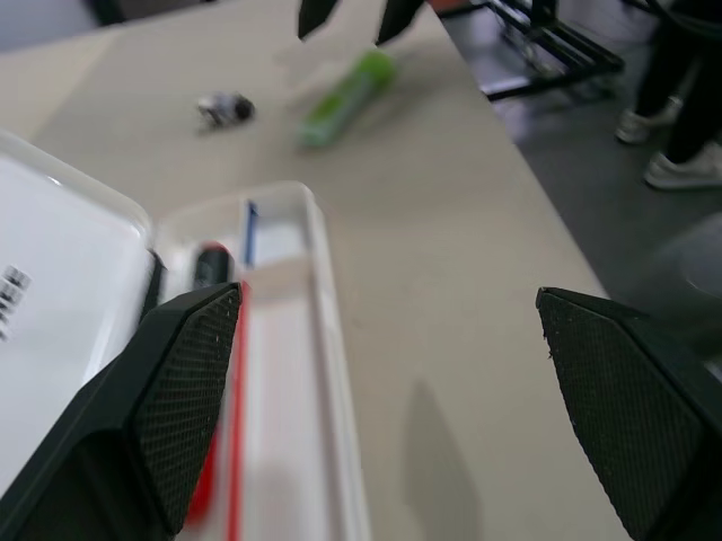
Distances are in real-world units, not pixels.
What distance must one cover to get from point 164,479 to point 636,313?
0.080 metres

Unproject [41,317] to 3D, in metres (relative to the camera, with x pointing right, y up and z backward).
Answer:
(-0.125, -0.017, -0.171)

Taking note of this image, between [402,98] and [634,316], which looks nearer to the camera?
[634,316]

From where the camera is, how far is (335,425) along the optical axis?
15.2 cm

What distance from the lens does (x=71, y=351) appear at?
172 millimetres

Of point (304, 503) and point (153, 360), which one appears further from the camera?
point (304, 503)

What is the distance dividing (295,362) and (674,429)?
0.441 ft

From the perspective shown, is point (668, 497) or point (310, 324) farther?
point (310, 324)

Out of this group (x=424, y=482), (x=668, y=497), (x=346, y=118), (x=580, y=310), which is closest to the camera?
(x=668, y=497)

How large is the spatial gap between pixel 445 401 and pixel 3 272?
0.570 ft

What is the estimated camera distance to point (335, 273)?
20.2 centimetres

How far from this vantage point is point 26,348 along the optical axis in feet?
0.528

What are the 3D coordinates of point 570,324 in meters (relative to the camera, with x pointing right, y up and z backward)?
(0.042, -0.010, -0.090)

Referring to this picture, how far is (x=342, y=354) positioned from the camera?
0.566 ft

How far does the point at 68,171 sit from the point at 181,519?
0.203 metres

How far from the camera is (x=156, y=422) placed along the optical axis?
62mm

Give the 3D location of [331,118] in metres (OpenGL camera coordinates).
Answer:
(-0.019, 0.097, -0.279)

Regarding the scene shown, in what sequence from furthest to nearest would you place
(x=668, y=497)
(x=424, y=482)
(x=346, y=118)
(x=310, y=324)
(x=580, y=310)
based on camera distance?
(x=346, y=118)
(x=310, y=324)
(x=424, y=482)
(x=580, y=310)
(x=668, y=497)

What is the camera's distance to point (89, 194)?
217mm

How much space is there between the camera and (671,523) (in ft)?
0.202

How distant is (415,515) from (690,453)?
90 millimetres

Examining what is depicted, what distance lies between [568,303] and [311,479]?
0.098m

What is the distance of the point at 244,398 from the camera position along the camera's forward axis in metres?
0.167
